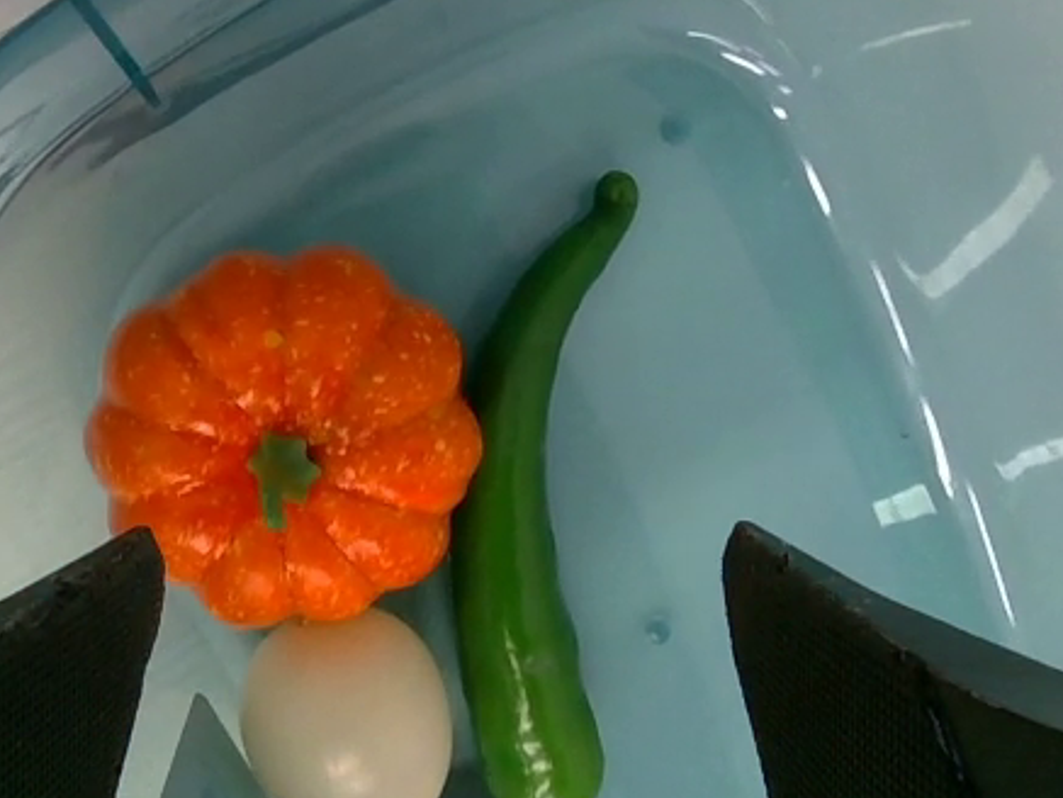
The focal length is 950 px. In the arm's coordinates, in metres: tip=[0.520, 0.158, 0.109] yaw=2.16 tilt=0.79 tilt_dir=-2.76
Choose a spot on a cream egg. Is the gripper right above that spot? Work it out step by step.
Cream egg: at (349, 726)
Going straight down, the gripper lands at: (399, 487)
Offset right in the picture ≈ -0.010 m
Offset up in the picture ≈ -0.053 m
Picture right, in the arm's axes = (cos(yaw), sin(yaw)) = (cos(2.16), sin(2.16)) = (-0.556, 0.831)
Picture up, in the arm's axes = (-sin(yaw), cos(yaw)) = (-0.831, -0.556)
Move = offset right × picture right + offset up × picture up = -0.010 × (-0.556, 0.831) + (-0.053) × (-0.831, -0.556) = (0.050, 0.021) m
New position = tip + move = (0.520, 0.158) + (0.050, 0.021) = (0.570, 0.179) m
Length of the move = √(0.050² + 0.021²) = 0.054 m
Lined up (within 0.02 m)? 0.054 ≥ 0.02, so no
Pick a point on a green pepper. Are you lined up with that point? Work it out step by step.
Green pepper: at (521, 572)
Going straight down, the gripper lands at: (399, 487)
Offset right in the picture ≈ 0.033 m
Offset up in the picture ≈ -0.027 m
Picture right, in the arm's axes = (cos(yaw), sin(yaw)) = (cos(2.16), sin(2.16)) = (-0.556, 0.831)
Picture up, in the arm's axes = (-sin(yaw), cos(yaw)) = (-0.831, -0.556)
Move = offset right × picture right + offset up × picture up = 0.033 × (-0.556, 0.831) + (-0.027) × (-0.831, -0.556) = (0.004, 0.042) m
New position = tip + move = (0.520, 0.158) + (0.004, 0.042) = (0.524, 0.200) m
Length of the move = √(0.004² + 0.042²) = 0.042 m
Lined up (within 0.02 m)? 0.042 ≥ 0.02, so no
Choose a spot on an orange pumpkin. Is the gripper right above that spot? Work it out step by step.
Orange pumpkin: at (285, 439)
Going straight down, the gripper lands at: (399, 487)
Offset right in the picture ≈ -0.022 m
Offset up in the picture ≈ 0.010 m
Picture right, in the arm's axes = (cos(yaw), sin(yaw)) = (cos(2.16), sin(2.16)) = (-0.556, 0.831)
Picture up, in the arm's axes = (-sin(yaw), cos(yaw)) = (-0.831, -0.556)
Move = offset right × picture right + offset up × picture up = -0.022 × (-0.556, 0.831) + 0.010 × (-0.831, -0.556) = (0.004, -0.024) m
New position = tip + move = (0.520, 0.158) + (0.004, -0.024) = (0.524, 0.134) m
Length of the move = √(0.004² + (-0.024)²) = 0.024 m
Lined up (within 0.02 m)? 0.024 ≥ 0.02, so no
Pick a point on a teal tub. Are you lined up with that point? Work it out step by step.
Teal tub: at (930, 159)
Going straight down, the gripper lands at: (399, 487)
Offset right in the picture ≈ 0.150 m
Offset up in the picture ≈ 0.073 m
Picture right, in the arm's axes = (cos(yaw), sin(yaw)) = (cos(2.16), sin(2.16)) = (-0.556, 0.831)
Picture up, in the arm's axes = (-sin(yaw), cos(yaw)) = (-0.831, -0.556)
Move = offset right × picture right + offset up × picture up = 0.150 × (-0.556, 0.831) + 0.073 × (-0.831, -0.556) = (-0.144, 0.084) m
New position = tip + move = (0.520, 0.158) + (-0.144, 0.084) = (0.376, 0.242) m
Length of the move = √((-0.144)² + 0.084²) = 0.167 m
Lined up (within 0.02 m)? 0.167 ≥ 0.02, so no
